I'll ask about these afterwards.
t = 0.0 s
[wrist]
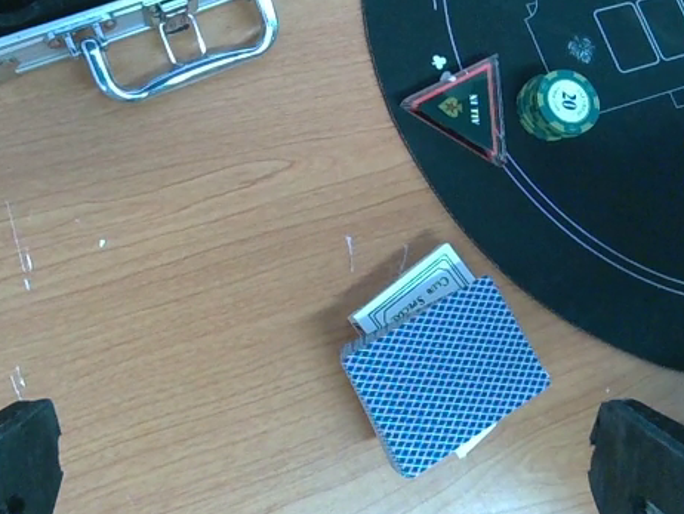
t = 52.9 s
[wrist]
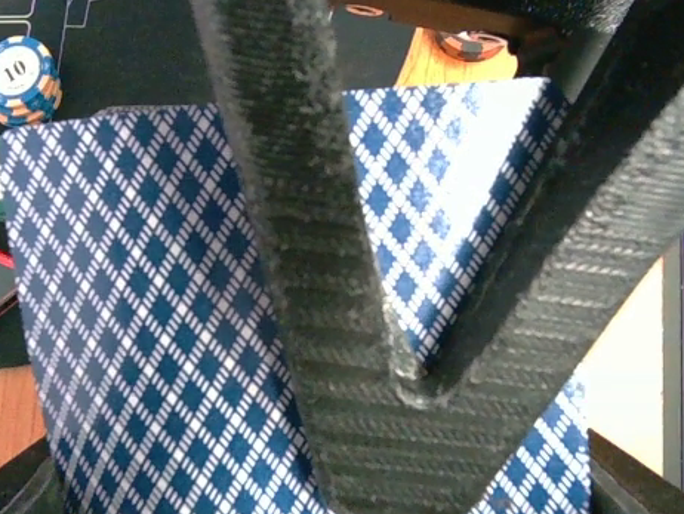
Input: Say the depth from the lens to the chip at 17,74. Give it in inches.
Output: 11.4 in from the camera.
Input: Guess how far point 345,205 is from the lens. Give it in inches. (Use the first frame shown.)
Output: Looks like 12.6 in.
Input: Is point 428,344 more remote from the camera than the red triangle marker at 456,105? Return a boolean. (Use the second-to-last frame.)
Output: false
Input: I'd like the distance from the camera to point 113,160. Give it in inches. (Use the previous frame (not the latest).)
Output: About 11.7 in from the camera.
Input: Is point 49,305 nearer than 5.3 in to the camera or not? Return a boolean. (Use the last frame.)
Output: true
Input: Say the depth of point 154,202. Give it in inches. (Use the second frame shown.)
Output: About 2.5 in from the camera.
